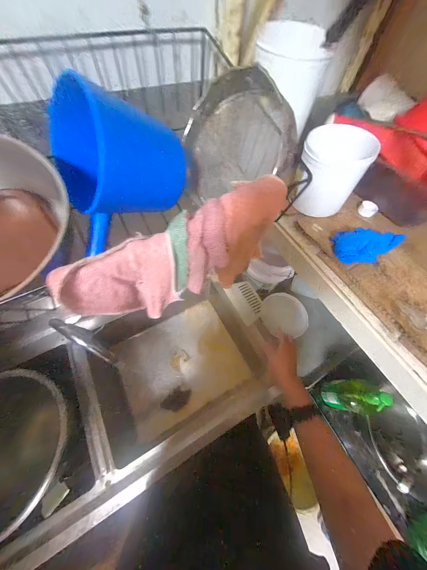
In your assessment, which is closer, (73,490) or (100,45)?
(100,45)

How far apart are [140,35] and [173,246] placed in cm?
36.5

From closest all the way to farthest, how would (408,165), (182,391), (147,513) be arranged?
(408,165), (147,513), (182,391)

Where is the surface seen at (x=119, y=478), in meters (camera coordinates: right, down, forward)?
(-0.250, 0.510, 0.509)

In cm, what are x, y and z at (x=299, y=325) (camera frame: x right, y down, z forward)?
(36.5, 17.2, 81.6)

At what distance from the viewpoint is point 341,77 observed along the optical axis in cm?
49.8

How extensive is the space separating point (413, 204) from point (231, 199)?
16.59 inches

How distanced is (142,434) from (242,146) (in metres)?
0.920

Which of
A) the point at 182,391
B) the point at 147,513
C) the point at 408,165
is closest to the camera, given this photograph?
the point at 408,165

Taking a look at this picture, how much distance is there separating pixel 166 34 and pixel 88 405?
2.778 ft

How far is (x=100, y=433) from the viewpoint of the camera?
54.6cm

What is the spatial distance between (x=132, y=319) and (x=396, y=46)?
1.151 m

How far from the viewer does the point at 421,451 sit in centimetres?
59.9

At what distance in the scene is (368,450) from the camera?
643 millimetres

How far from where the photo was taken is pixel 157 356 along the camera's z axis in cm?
83.5

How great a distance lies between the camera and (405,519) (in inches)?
22.07

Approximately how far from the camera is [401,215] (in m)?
0.408

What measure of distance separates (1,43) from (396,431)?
1.264 m

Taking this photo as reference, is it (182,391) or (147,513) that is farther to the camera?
(182,391)

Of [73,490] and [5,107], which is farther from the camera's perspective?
[73,490]

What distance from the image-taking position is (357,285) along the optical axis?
1.137ft

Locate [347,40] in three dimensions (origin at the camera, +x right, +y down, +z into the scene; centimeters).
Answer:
(31.4, -57.1, 44.9)

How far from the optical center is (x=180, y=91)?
370mm
